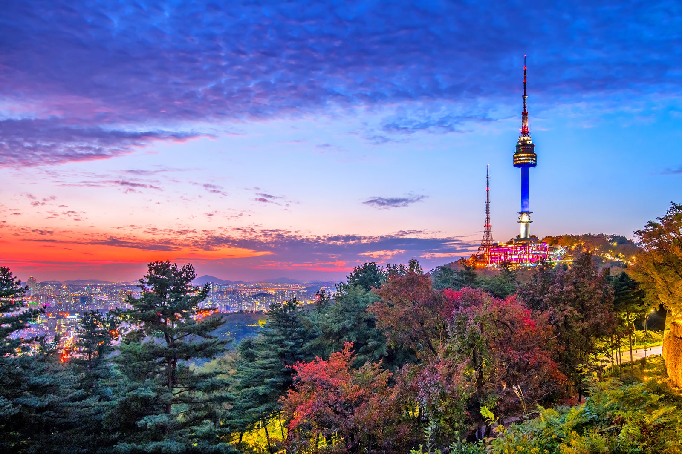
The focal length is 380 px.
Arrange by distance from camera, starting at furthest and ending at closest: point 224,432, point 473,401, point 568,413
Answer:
point 224,432, point 473,401, point 568,413

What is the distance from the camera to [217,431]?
16.1m

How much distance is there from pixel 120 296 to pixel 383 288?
13.3m

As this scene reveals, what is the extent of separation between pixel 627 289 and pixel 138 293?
32.2 metres

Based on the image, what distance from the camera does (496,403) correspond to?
38.5 ft

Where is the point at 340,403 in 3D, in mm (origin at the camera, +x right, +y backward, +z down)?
(-20, -12000, 5604)

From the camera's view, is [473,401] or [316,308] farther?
[316,308]

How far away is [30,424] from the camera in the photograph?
46.2 ft

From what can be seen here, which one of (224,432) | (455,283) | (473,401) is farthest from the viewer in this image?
(455,283)

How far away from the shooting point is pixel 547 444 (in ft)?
19.3

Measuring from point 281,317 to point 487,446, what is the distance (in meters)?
19.7

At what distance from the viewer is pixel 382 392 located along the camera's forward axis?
43.9ft

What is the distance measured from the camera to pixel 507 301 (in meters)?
16.1

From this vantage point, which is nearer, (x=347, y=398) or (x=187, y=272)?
(x=347, y=398)

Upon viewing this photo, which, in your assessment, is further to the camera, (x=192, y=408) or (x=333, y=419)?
(x=192, y=408)

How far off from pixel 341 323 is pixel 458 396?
15.6 m

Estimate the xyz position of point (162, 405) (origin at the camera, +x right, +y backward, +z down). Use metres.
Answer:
(-7.35, -15.59, 7.35)

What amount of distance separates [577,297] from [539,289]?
250 cm

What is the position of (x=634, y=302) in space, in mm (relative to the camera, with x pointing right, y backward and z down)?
(21858, -28203, 5627)

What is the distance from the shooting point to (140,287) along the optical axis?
16.4m

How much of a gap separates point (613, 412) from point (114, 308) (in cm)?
2523

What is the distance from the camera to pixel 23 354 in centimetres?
1579

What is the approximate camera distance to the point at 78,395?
50.4 feet
